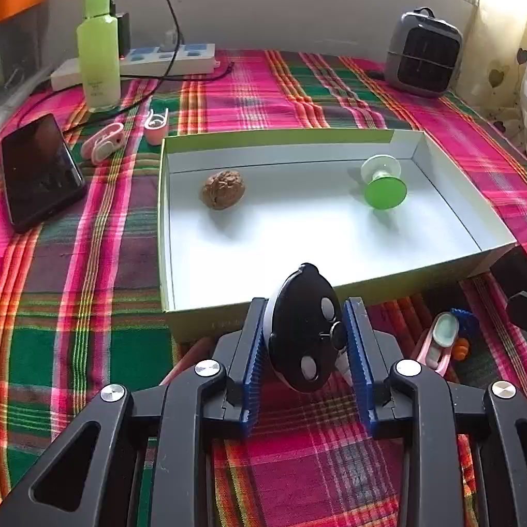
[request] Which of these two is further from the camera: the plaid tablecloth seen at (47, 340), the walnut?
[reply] walnut
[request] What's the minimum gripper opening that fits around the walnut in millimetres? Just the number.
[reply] 32
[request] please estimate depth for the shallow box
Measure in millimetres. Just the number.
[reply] 260
